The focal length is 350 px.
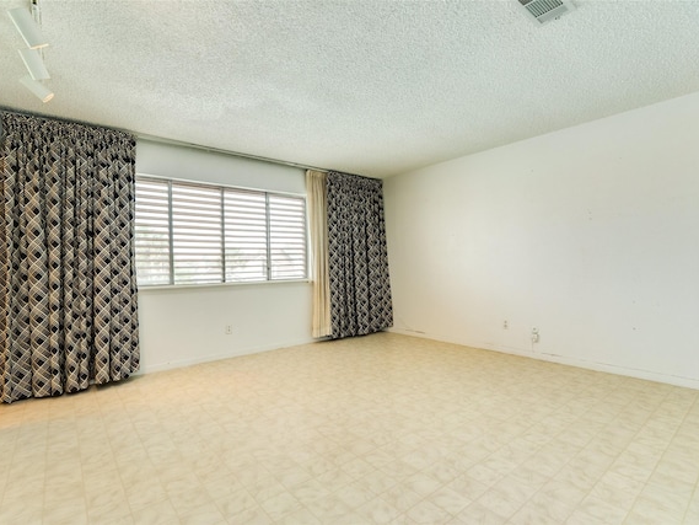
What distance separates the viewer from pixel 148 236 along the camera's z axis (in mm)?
3580

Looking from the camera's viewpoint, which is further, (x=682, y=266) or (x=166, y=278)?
(x=166, y=278)

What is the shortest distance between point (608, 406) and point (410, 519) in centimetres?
199

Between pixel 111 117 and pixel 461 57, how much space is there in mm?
2921

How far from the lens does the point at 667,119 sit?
124 inches

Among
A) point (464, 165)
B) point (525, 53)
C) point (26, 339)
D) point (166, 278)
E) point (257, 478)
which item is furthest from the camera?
point (464, 165)

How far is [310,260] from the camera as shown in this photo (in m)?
4.88

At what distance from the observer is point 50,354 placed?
2.90 meters

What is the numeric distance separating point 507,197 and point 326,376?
114 inches

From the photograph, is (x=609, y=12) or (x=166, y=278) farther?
(x=166, y=278)

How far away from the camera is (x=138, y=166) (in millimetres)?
3533

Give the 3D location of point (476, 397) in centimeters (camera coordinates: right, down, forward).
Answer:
(99, 107, 283)

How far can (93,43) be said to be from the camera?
204 centimetres

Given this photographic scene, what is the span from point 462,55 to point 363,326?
146 inches

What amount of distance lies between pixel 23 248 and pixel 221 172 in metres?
1.97

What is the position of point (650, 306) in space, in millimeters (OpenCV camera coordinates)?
(2667, 394, 3248)

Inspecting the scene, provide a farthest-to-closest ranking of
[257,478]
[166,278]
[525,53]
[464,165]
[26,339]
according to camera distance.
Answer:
[464,165]
[166,278]
[26,339]
[525,53]
[257,478]

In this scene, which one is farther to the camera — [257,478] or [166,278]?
[166,278]

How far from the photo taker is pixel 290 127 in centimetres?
339

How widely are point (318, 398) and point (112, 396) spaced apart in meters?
1.76

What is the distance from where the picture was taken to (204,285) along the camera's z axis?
12.8ft

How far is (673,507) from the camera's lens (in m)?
1.55

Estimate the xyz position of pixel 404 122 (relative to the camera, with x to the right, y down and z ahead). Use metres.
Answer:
(0.52, -1.33, 3.37)
